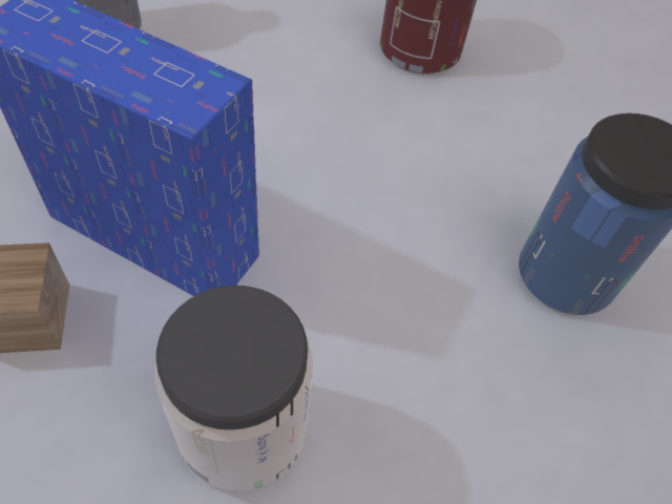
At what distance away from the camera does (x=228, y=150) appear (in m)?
0.382

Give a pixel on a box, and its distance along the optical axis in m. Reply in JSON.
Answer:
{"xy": [128, 138], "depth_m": 0.370}

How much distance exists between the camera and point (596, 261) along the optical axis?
0.443 meters

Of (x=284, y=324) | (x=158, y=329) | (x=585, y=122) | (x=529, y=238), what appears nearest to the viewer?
(x=284, y=324)

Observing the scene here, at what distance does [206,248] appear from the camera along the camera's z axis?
420 mm

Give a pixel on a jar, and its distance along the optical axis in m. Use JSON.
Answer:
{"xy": [610, 211], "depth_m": 0.407}

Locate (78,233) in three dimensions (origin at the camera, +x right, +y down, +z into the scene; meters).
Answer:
(-0.205, -0.015, 0.514)

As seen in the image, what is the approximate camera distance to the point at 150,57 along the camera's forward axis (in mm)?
373

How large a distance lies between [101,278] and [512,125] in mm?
396

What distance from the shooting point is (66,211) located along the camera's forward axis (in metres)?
0.495

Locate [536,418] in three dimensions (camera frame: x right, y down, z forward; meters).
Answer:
(0.138, 0.115, 0.454)

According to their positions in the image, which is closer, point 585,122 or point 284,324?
point 284,324

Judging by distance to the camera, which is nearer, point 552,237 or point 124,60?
point 124,60

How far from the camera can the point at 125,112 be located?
1.156 feet

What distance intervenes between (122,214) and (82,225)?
0.228 ft

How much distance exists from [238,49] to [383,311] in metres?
0.327

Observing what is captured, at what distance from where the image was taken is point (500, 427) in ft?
1.469

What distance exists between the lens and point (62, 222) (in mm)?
515

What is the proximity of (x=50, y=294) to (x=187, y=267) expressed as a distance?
9.3 centimetres
